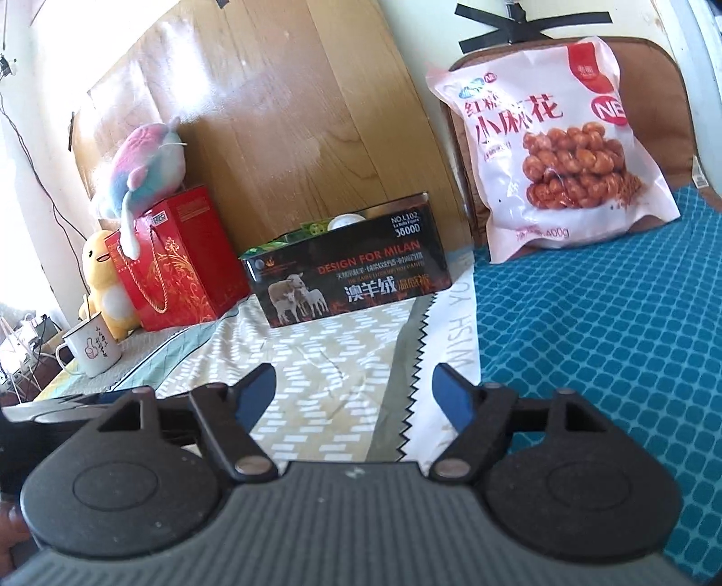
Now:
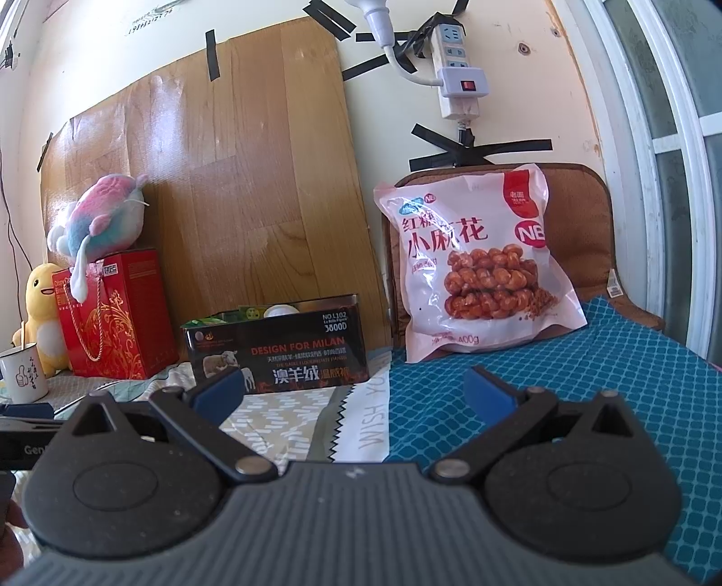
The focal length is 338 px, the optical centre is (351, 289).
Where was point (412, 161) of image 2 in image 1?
[462, 43]
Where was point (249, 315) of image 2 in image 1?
[313, 232]
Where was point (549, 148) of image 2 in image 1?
[608, 20]
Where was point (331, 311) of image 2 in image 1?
[400, 213]
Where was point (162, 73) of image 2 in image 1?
[167, 18]
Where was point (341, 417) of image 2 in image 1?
[423, 335]
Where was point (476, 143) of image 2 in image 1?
[529, 18]
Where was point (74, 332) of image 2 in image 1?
[137, 290]
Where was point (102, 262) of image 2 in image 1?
[150, 213]
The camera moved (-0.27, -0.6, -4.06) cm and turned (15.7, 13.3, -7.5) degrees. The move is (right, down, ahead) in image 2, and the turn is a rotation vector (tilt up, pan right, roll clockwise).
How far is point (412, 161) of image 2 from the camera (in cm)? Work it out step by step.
Same point in image 1: (462, 43)
Lens distortion: too large to triangulate
Depth by eye ≈ 45.2 cm
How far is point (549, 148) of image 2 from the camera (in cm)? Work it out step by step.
Same point in image 1: (608, 20)
Lens distortion: too large to triangulate
Depth by eye ≈ 42.2 cm
